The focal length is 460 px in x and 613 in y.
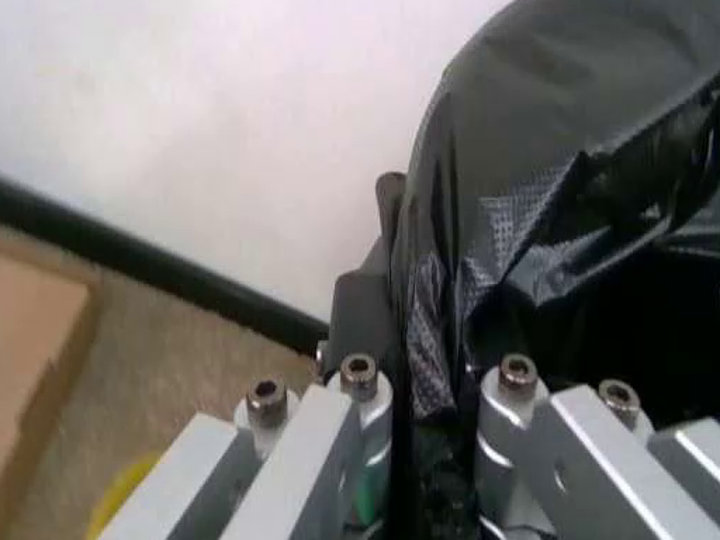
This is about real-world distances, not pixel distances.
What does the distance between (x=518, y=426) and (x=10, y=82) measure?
48.7cm

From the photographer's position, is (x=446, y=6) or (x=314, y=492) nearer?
(x=314, y=492)

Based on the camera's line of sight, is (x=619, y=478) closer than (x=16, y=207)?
Yes

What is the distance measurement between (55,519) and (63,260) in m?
0.190

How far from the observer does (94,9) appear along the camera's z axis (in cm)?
35.4

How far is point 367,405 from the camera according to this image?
0.305 feet

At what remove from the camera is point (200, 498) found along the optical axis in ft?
0.237

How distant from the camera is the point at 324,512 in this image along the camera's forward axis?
0.246 feet

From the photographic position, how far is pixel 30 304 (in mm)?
428

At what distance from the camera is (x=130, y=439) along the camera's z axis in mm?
451

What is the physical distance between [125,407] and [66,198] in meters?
0.175

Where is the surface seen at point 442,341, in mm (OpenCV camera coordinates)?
(19, 12, 104)

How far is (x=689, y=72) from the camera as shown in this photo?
0.111m

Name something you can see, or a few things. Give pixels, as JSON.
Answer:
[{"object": "garbage bag", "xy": [584, 177]}, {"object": "yellow tape roll", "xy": [113, 497]}]

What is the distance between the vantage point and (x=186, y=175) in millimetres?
442

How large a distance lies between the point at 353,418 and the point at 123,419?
448mm

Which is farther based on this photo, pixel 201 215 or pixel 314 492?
pixel 201 215

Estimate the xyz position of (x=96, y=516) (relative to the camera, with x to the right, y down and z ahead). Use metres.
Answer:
(-0.224, 0.157, 0.392)
